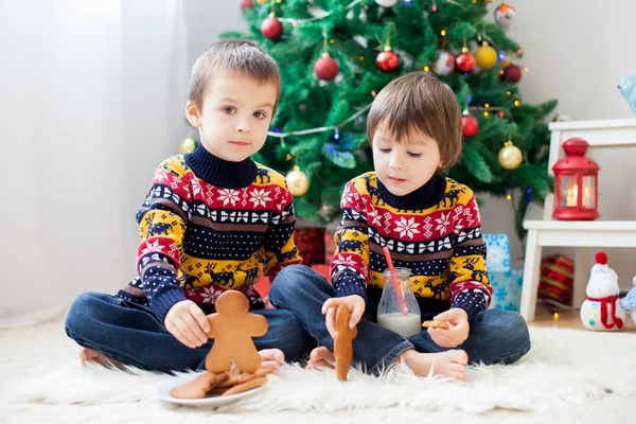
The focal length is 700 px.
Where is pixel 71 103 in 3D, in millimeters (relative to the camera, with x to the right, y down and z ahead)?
(-652, -288, 1851)

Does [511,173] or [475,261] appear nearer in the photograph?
[475,261]

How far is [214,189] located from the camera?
1.23 metres

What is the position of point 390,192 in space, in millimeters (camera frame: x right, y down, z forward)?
(131, -35, 1261)

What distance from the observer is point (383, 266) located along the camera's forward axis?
1.27m

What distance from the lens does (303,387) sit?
986 millimetres

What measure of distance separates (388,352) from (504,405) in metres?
0.22

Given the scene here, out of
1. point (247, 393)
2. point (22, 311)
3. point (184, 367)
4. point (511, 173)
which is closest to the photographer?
point (247, 393)

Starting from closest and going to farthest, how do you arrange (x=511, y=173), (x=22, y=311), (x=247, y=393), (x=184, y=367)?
(x=247, y=393), (x=184, y=367), (x=22, y=311), (x=511, y=173)

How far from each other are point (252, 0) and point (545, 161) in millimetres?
1055

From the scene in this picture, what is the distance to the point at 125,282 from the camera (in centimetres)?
201

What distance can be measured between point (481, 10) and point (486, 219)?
28.8 inches

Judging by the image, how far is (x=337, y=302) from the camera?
3.46ft

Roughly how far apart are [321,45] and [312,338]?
1.05 m

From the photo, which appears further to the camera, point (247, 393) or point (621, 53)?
point (621, 53)

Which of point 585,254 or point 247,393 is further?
point 585,254

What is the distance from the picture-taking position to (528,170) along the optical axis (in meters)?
2.06

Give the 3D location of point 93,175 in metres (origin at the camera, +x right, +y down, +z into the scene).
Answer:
(-0.61, -0.10, 1.92)

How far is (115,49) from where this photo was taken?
76.6 inches

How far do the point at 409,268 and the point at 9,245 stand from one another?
1032 millimetres

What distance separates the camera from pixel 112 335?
3.67 feet

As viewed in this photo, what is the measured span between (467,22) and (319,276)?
104cm

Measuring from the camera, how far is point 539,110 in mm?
2172
